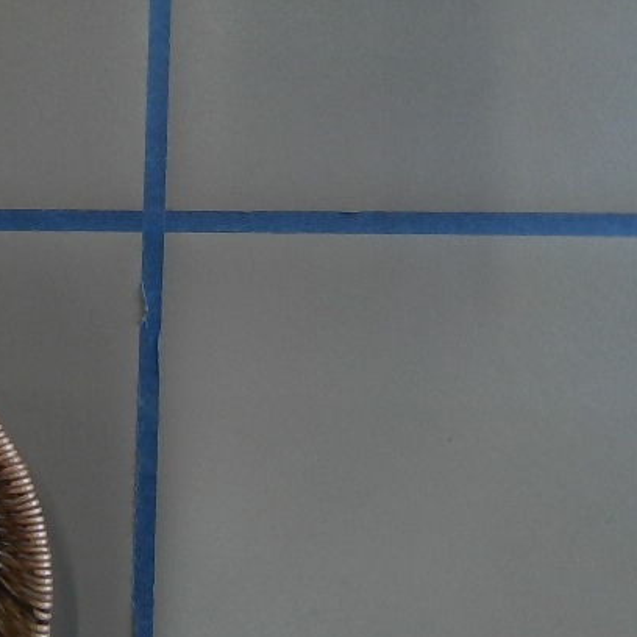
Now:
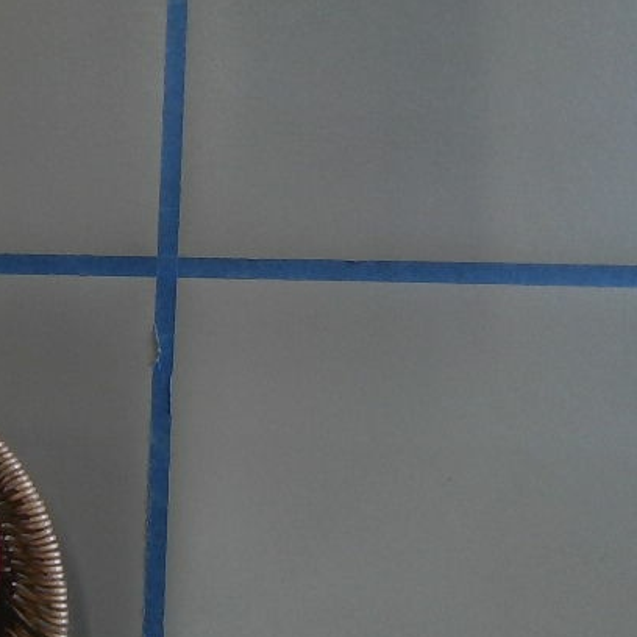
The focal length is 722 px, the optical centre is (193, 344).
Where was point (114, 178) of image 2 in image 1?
[98, 128]
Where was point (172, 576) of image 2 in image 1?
[162, 543]
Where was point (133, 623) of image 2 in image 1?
[122, 591]
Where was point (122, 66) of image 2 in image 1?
[105, 9]
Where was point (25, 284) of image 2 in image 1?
[6, 241]
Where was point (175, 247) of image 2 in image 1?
[162, 200]
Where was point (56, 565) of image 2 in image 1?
[40, 531]
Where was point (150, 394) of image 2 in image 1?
[138, 354]
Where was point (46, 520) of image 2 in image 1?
[28, 484]
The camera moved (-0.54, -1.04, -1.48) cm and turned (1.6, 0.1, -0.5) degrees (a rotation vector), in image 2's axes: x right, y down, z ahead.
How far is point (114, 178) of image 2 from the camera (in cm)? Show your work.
Same point in image 1: (98, 128)
Lens distortion: small
With the camera's turn undone = (98, 128) rotated by (-1.6, -0.1, 0.5) degrees = (99, 149)
Disparity in y = 149 - 178 = -29 px
Pixels from centre = 149 - 344 = -195 px
Depth = (focal length × move down - pixels from centre × move ahead) / disparity = (722 × (-1.04) - (-195) × (-1.48)) / (-29) = (-750.88 - 288.6) / (-29) = -1039.48 / (-29) = 35.8 cm
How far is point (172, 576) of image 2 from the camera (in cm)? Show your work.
Same point in image 1: (162, 543)
Lens distortion: small
With the camera's turn undone = (162, 543) rotated by (-1.6, -0.1, 0.5) degrees = (159, 565)
Disparity in x = 159 - 172 = -13 px
Pixels from centre = 159 - 193 = -34 px
Depth = (focal length × move right - pixels from centre × move ahead) / disparity = (722 × (-0.54) - (-34) × (-1.48)) / (-13) = (-389.88 - 50.32) / (-13) = -440.2 / (-13) = 33.9 cm
